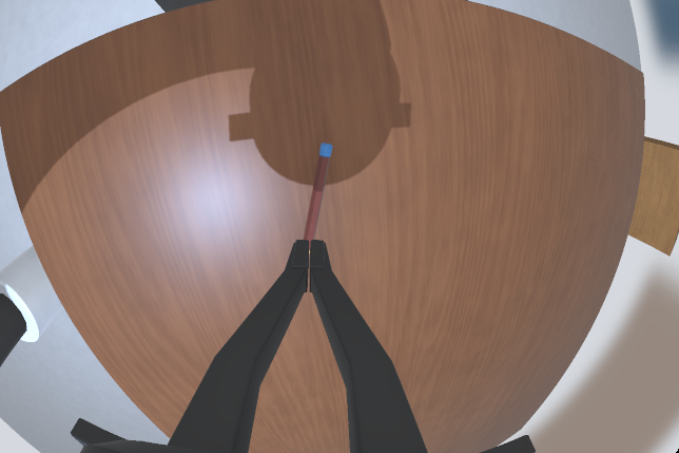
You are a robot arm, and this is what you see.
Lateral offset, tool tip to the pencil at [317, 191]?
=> Right 0.004 m.
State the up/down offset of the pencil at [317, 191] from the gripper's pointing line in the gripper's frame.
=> Up 0.009 m.
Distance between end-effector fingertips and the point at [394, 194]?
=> 0.116 m.
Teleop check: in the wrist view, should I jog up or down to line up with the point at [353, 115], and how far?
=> Up 0.063 m.
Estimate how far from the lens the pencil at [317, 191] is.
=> 0.202 m.
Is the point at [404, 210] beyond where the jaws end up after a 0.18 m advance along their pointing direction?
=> No.
